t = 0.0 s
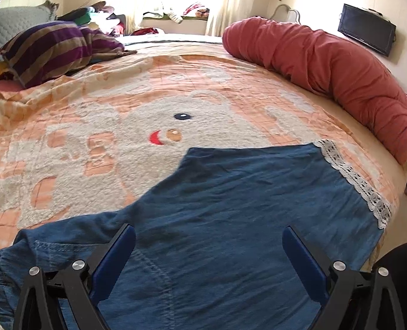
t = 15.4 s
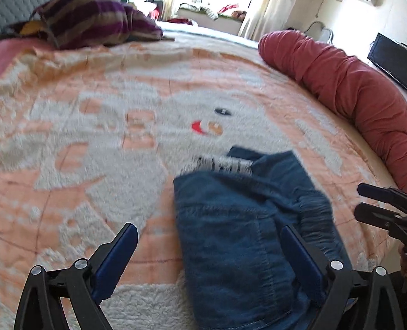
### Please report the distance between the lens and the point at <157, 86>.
14.1 inches.

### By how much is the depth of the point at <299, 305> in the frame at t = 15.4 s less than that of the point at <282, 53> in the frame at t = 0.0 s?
19.9 inches.

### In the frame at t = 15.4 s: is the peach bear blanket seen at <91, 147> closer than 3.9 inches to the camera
No.

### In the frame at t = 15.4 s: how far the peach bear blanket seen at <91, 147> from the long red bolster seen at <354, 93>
33.0 inches.

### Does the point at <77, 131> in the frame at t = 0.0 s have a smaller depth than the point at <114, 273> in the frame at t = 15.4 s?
No.

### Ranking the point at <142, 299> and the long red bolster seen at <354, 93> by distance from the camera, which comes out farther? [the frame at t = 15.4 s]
The long red bolster seen at <354, 93>.

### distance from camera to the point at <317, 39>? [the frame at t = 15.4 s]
89.8 inches.

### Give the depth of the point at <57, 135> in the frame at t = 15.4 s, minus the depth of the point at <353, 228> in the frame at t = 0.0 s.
1.2 inches.

